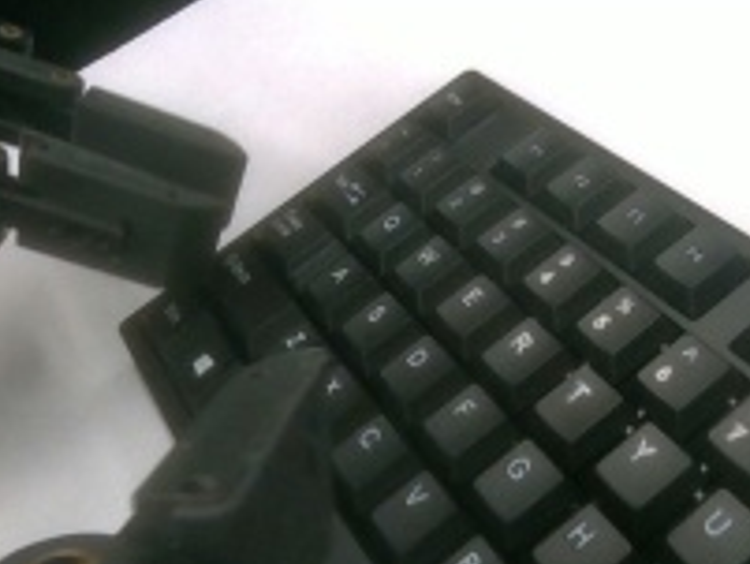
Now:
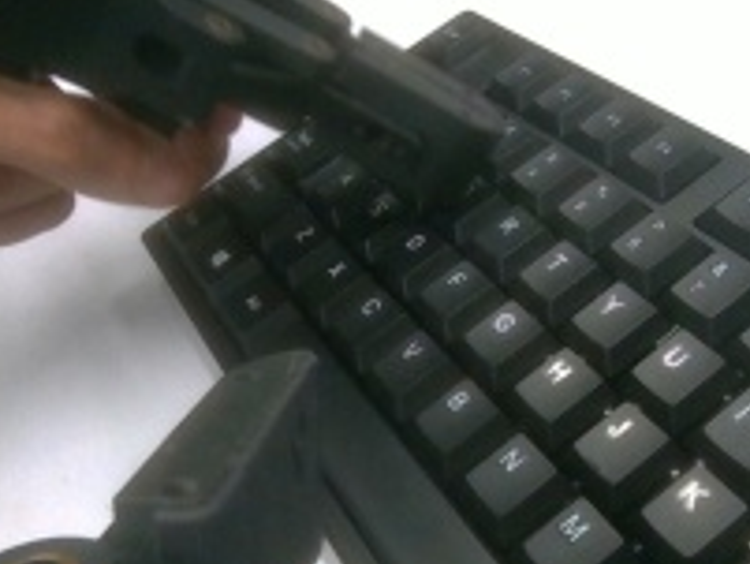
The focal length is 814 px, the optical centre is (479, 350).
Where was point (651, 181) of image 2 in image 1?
[678, 292]
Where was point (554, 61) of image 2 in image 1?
[568, 137]
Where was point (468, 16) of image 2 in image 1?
[472, 77]
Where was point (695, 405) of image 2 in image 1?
out of view
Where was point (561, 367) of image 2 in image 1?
[581, 527]
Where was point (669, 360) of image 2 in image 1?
[705, 525]
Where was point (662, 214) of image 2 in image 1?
[692, 337]
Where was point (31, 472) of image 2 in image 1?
out of view
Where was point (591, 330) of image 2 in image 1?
[615, 480]
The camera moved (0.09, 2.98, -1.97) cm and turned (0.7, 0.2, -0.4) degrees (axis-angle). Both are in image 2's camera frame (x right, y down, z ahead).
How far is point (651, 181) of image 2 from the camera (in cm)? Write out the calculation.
Match in image 1: (678, 292)
Lens distortion: small
Without the rotation = (678, 292) rotated by (-0.7, -0.2, 0.4) degrees = (675, 303)
Shift in y = 303 − 181 = 122 px
Pixels from centre = 303 − 350 = -47 px
Depth = (focal length × move down − pixels from centre × move ahead) / shift = (814 × 2.98 − (-47) × (-1.97)) / 122 = (2425.72 − 92.59) / 122 = 2333.13 / 122 = 19.1 cm
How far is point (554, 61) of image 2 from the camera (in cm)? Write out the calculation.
Match in image 1: (568, 137)
Lens distortion: small
Without the rotation = (568, 137) rotated by (-0.7, -0.2, 0.4) degrees = (566, 148)
Shift in y = 148 − 61 = 87 px
Pixels from centre = 148 − 350 = -202 px
Depth = (focal length × move down − pixels from centre × move ahead) / shift = (814 × 2.98 − (-202) × (-1.97)) / 87 = (2425.72 − 397.94) / 87 = 2027.78 / 87 = 23.3 cm
